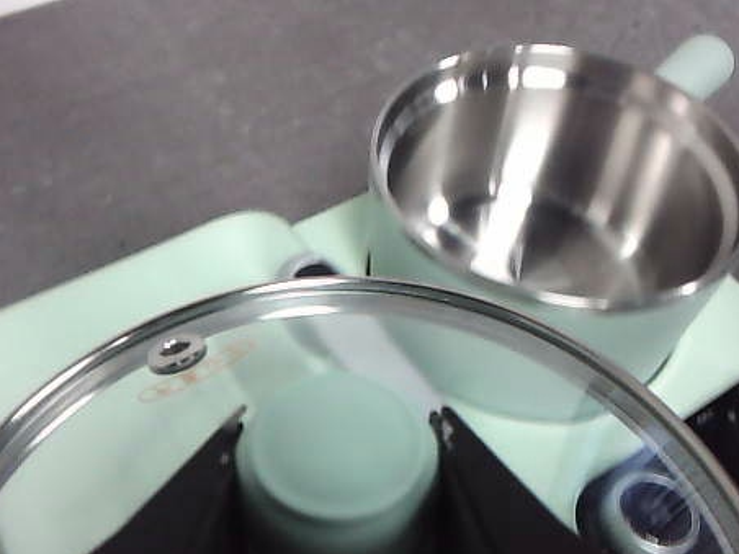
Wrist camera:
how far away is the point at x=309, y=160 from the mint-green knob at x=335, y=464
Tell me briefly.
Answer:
That's roughly 42.2 cm.
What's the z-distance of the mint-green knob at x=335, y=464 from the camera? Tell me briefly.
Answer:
It's about 10.4 cm away.
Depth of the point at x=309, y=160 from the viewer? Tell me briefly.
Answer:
Its depth is about 51.1 cm.
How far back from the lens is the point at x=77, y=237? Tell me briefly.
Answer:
Looks like 46.0 cm.
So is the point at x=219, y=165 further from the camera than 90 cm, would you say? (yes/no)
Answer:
no
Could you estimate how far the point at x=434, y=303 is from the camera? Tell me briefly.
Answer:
It's about 18.6 cm away.
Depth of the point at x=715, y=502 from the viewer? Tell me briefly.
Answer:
The camera is 15.3 cm from the point at x=715, y=502.
